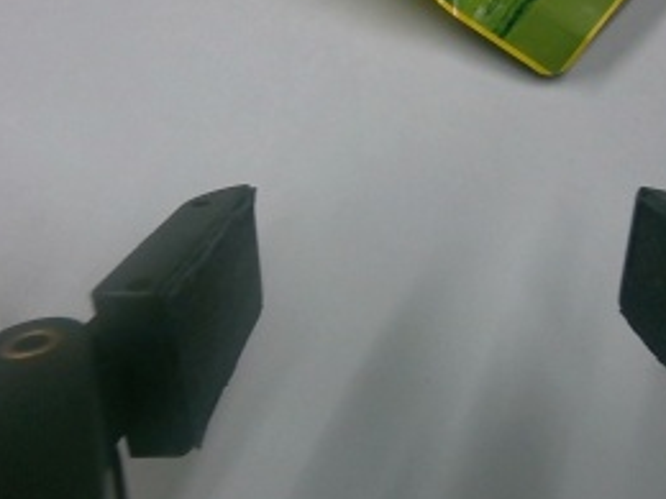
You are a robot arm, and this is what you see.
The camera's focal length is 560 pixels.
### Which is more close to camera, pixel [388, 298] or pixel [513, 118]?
pixel [388, 298]

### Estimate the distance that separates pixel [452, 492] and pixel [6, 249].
13.1 cm

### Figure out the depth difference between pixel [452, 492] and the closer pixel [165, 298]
4.5 cm

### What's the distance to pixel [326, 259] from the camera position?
14.6 cm

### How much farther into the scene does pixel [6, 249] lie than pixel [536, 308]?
2.9 cm

